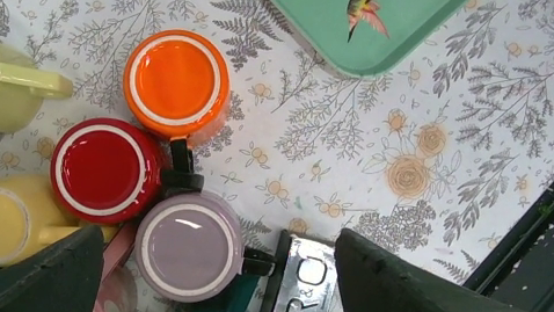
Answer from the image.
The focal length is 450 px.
If something is placed just left of the orange mug at x=175, y=81 in the picture, is it on the side of the orange mug at x=175, y=81 that faces the silver packet at x=301, y=289? no
To make the orange mug at x=175, y=81 bump the silver packet at x=301, y=289 by a sideways shove, should the shove go rightward or leftward, as the camera sees it? rightward
Suppose a haze effect is added that grows stronger toward the bottom of the picture; which of the orange mug at x=175, y=81 or the yellow mug at x=9, y=219 looks hazier? the yellow mug
If this image were rotated 180 degrees, which side of the yellow mug at x=9, y=219 would the gripper be on, right or left? left
With y pointing up, when moving the mouse from the silver packet at x=301, y=289 to the orange mug at x=175, y=81, is the vertical offset negative or positive? positive
If the robot collected items in top-down order as shown in the photo, which of the yellow mug at x=9, y=219 or the silver packet at x=301, y=289 would be collected earlier? the yellow mug
